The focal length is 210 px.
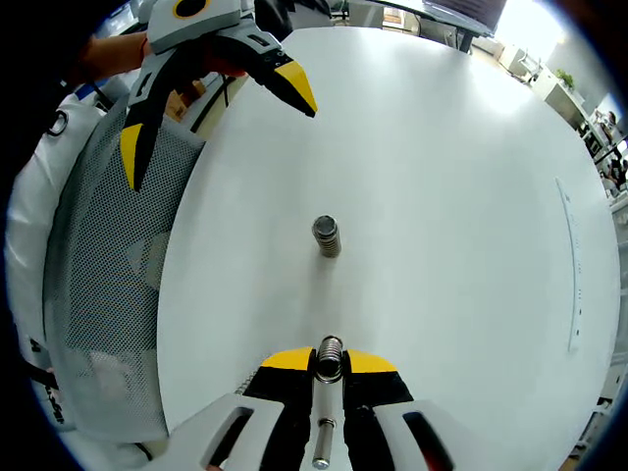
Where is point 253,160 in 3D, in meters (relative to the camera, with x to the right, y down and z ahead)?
(-0.074, -0.097, 0.199)

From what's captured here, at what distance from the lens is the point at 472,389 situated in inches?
5.10

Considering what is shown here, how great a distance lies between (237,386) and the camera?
0.491 ft

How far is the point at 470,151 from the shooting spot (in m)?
0.184

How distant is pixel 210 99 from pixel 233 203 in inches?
67.84

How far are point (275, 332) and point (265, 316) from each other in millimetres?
15

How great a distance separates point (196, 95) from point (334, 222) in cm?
189.5

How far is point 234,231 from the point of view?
0.182 meters

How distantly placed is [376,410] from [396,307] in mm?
112

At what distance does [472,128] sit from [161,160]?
413 mm

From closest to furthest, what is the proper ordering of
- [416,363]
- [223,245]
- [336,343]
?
[336,343]
[416,363]
[223,245]

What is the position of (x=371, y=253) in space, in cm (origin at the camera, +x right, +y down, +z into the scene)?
(3.9, 0.2, 16.7)

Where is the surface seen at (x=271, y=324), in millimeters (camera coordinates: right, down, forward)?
(-43, 60, 161)

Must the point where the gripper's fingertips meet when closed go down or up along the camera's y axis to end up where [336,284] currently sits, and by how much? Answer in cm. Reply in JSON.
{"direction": "up", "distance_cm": 3.6}

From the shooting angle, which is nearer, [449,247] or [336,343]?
[336,343]

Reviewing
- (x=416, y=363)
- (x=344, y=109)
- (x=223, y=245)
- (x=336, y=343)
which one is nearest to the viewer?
(x=336, y=343)

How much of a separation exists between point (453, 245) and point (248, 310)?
7.49 inches

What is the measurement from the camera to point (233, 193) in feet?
0.628

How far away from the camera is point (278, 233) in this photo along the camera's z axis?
6.99 inches

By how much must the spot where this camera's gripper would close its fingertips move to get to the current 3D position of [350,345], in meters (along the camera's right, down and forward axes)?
(0.018, 0.013, 0.027)

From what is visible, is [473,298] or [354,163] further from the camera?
[354,163]

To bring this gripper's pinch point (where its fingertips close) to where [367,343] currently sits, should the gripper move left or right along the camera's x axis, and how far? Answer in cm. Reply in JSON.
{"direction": "right", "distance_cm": 3.1}

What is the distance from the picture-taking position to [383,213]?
17.4 cm

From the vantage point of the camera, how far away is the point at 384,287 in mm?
161

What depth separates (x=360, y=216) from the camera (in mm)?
175

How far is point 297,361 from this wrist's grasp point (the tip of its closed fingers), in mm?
43
